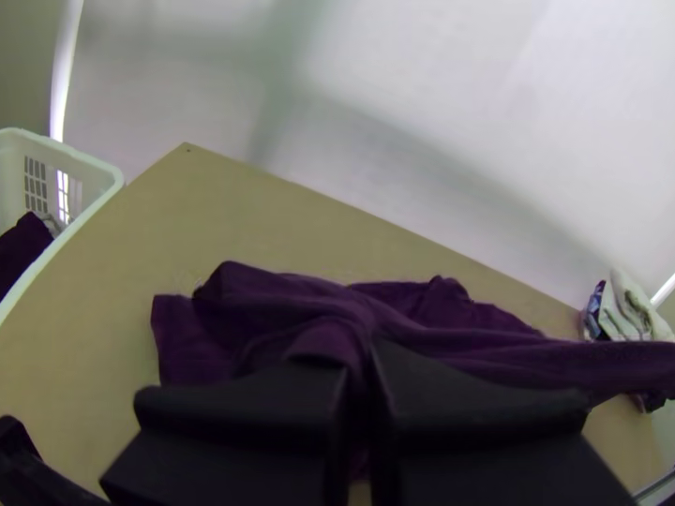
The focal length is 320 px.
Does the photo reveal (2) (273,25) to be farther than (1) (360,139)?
No

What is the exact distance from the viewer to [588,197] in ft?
1.806

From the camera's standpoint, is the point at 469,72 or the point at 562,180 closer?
the point at 469,72

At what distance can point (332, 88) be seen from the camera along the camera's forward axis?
0.501m

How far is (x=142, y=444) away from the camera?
0.037 metres

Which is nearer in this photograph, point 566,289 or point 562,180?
point 562,180

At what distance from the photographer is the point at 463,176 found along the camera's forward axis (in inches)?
22.44

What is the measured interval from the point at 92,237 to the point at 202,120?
1.117ft

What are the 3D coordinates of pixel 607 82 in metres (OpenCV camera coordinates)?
(0.518, -0.341, 0.399)

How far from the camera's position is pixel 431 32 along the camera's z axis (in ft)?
1.387

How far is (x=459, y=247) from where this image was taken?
2.169ft

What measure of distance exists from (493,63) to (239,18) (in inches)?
17.24

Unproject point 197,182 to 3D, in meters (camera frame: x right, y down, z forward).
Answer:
(-0.210, -0.105, 0.443)

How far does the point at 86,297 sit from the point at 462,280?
54.2cm

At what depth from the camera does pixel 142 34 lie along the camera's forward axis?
0.425m

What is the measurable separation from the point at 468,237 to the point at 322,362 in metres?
0.639

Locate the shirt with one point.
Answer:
[306, 314]

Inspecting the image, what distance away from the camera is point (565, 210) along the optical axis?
1.894 feet
